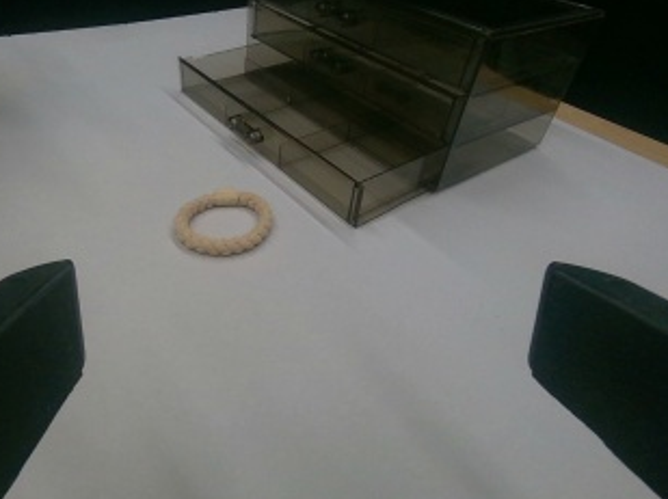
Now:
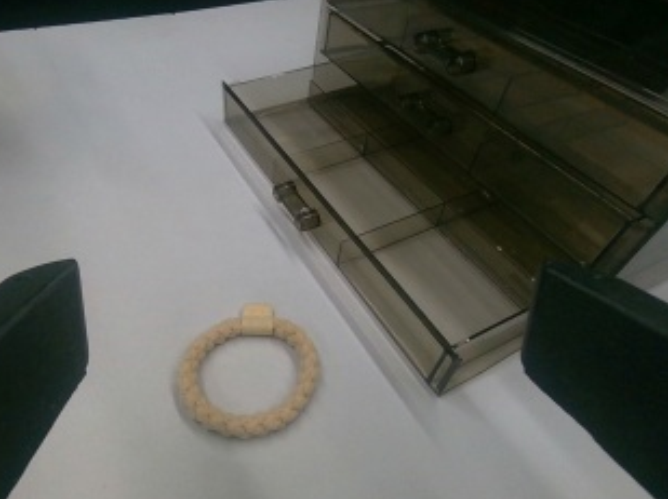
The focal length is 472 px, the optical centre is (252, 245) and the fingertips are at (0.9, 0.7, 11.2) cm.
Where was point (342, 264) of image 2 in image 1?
[283, 166]
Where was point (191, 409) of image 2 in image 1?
[187, 240]
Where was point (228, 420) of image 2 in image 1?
[214, 242]
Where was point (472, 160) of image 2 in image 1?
[363, 86]
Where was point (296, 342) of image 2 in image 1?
[254, 204]
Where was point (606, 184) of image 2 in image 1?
[439, 78]
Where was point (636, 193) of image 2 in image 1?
[455, 78]
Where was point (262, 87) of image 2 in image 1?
[210, 61]
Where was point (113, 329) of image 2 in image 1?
[120, 210]
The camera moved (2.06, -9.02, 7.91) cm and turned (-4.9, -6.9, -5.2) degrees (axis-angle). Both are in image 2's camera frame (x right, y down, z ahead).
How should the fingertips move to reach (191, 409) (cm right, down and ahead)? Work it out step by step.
In image 1: (187, 240)
Lens distortion: small
With the camera's turn undone = (187, 240) rotated by (4.9, 6.9, 5.2) degrees = (247, 196)
Shift in y = 196 - 409 = -213 px
Pixels from centre = 196 - 245 = -49 px
Depth = (focal length * move down - pixels from centre * move ahead) / shift = (472 * (-9.02) - (-49) * 7.91) / (-213) = (-4257.44 - (-387.59)) / (-213) = -3869.85 / (-213) = 18.2 cm
Right of the camera = (x - centre x) * depth / focal length = (191 - 252) * 18.2 / 472 = -2.4 cm
Down from the camera = (y - centre y) * depth / focal length = (409 - 245) * 18.2 / 472 = 6.3 cm
Offset = (right, down, depth) - fingertips = (-2.4, 6.3, 18.2) - (0.9, 0.7, 11.2) = (-3.3, 5.6, 7.0) cm
If I closed now, would that point be between the fingertips? no
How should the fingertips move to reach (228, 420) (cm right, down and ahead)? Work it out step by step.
In image 1: (214, 242)
Lens distortion: small
With the camera's turn undone = (214, 242) rotated by (4.9, 6.9, 5.2) degrees = (273, 201)
Shift in y = 201 - 420 = -219 px
Pixels from centre = 201 - 245 = -44 px
Depth = (focal length * move down - pixels from centre * move ahead) / shift = (472 * (-9.02) - (-44) * 7.91) / (-219) = (-4257.44 - (-348.04)) / (-219) = -3909.4 / (-219) = 17.9 cm
Right of the camera = (x - centre x) * depth / focal length = (228 - 252) * 17.9 / 472 = -0.9 cm
Down from the camera = (y - centre y) * depth / focal length = (420 - 245) * 17.9 / 472 = 6.6 cm
Offset = (right, down, depth) - fingertips = (-0.9, 6.6, 17.9) - (0.9, 0.7, 11.2) = (-1.8, 5.9, 6.7) cm
If I closed now, would that point be between the fingertips? no
